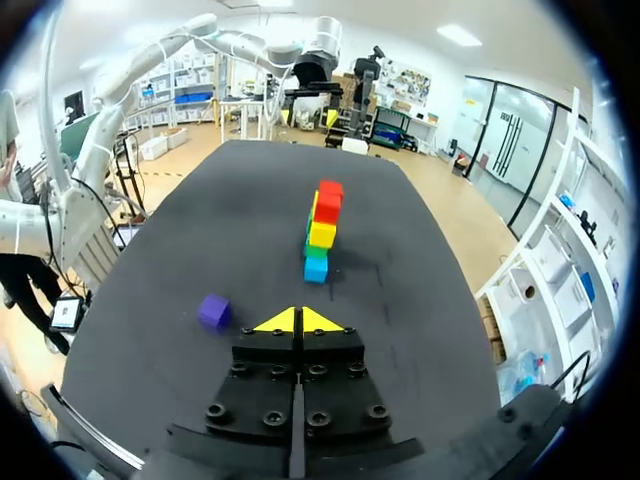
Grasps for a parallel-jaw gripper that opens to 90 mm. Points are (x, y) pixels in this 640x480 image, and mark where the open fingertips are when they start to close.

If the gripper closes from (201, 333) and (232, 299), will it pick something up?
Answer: Yes

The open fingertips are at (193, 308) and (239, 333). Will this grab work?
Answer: Yes

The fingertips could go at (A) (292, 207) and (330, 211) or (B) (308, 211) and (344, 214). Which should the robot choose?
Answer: B

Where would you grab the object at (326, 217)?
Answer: [[307, 209], [345, 216]]

